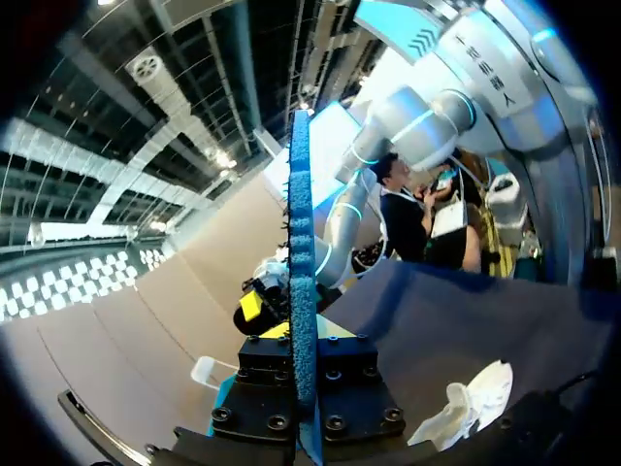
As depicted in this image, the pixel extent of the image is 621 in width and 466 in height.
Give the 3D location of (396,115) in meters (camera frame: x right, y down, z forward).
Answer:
(0.165, -0.230, 0.309)

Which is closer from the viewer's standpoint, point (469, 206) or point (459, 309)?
point (459, 309)

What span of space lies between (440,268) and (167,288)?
2.712 m

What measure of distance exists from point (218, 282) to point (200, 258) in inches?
15.75

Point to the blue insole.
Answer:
(301, 243)

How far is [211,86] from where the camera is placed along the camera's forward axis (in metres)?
3.752

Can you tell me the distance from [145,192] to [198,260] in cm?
404.7

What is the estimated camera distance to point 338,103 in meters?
1.464

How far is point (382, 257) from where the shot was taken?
1.080 m

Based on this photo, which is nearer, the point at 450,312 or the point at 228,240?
the point at 450,312

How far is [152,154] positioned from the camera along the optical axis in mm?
3729

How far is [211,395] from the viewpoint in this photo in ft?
5.185

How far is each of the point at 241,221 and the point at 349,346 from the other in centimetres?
240.9

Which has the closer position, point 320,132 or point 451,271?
point 451,271

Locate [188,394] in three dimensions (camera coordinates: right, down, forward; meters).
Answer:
(-1.200, 1.571, 1.335)

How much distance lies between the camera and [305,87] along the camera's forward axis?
18.593ft

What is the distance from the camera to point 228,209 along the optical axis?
230.5 cm

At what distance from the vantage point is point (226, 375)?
82.49 inches
